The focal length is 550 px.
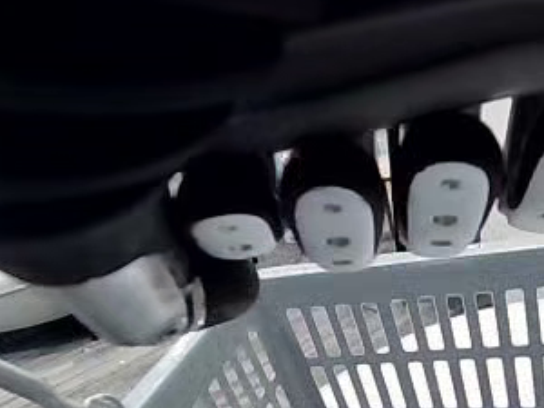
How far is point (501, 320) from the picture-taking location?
0.841ft

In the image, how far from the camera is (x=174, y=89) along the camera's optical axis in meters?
0.06

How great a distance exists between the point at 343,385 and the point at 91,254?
11.00 inches

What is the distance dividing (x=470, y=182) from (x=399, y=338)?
7.99 inches

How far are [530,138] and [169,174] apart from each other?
0.174 feet

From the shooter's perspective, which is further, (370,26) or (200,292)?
(200,292)

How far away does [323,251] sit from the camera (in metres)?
0.09

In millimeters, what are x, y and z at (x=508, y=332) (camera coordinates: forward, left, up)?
(259, -119, -64)

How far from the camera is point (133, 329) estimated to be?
3.66 inches

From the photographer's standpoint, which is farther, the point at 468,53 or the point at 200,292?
the point at 200,292

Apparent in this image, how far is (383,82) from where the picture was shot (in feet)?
0.22

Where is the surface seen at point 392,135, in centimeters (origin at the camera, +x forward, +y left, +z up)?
(8.1, -1.8, 1.0)

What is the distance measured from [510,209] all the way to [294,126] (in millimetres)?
47

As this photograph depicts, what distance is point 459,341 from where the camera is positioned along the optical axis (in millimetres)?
274

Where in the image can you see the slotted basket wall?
[506,356]

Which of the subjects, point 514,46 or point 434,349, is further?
point 434,349

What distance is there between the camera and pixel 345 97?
0.228ft

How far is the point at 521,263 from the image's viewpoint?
24.3 centimetres
